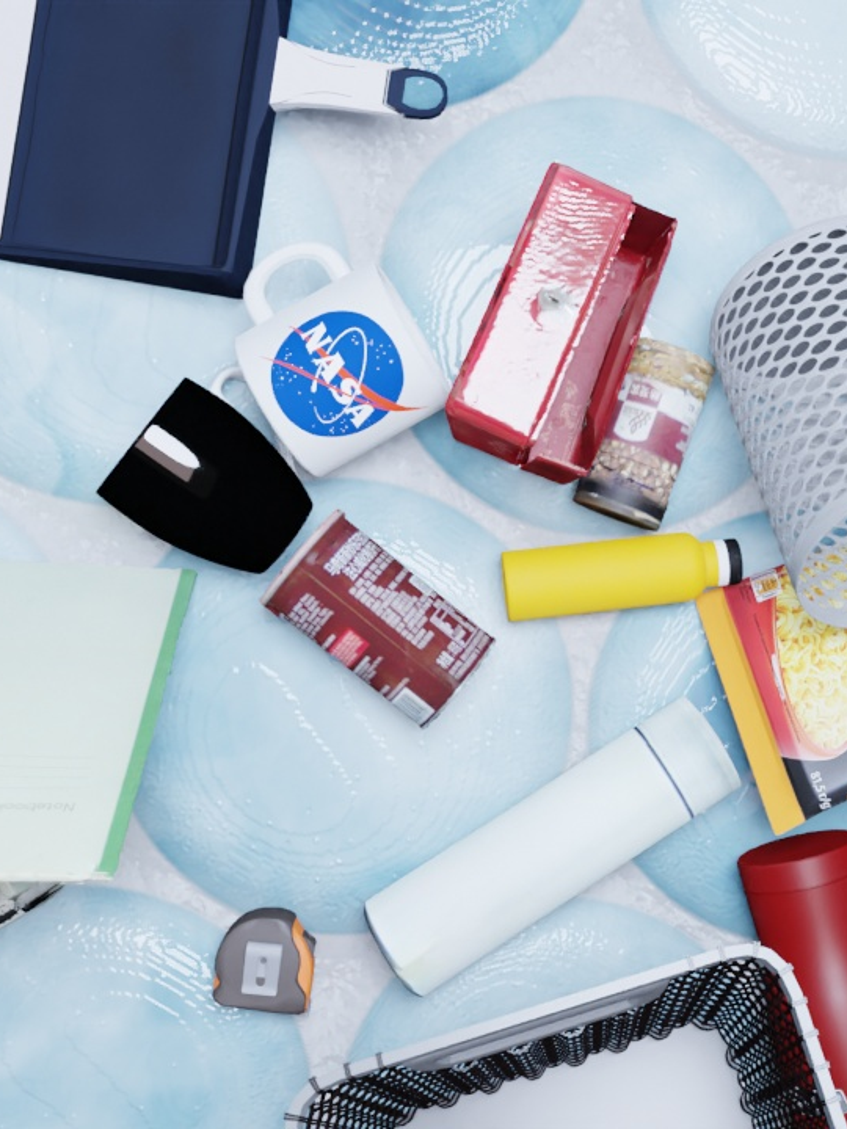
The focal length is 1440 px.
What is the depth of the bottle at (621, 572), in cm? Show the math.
Opposite edges: (503, 588), (743, 560)
True size across the line of sight ≈ 14.6 cm
Size in pixels = √((743 − 503)² + (588 − 560)²) = 242 px
Distance = focal length × true size / size in pixels = 1440 × 14.6 / 242 = 86.9 cm
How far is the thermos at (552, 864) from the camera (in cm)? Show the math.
Opposite edges: (385, 954), (718, 736)
True size across the line of sight ≈ 23.7 cm
Size in pixels = √((718 − 385)² + (954 − 736)²) = 398 px
Distance = focal length × true size / size in pixels = 1440 × 23.7 / 398 = 85.7 cm
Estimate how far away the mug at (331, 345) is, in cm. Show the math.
Opposite edges: (261, 260), (376, 448)
True size across the line of sight ≈ 12.5 cm
Size in pixels = √((376 − 261)² + (448 − 260)²) = 220 px
Distance = focal length × true size / size in pixels = 1440 × 12.5 / 220 = 81.8 cm
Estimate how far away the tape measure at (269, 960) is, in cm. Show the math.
Opposite edges: (264, 907), (264, 1012)
True size across the line of sight ≈ 6.2 cm
Size in pixels = 1012 − 907 = 105 px
Distance = focal length × true size / size in pixels = 1440 × 6.2 / 105 = 85.0 cm
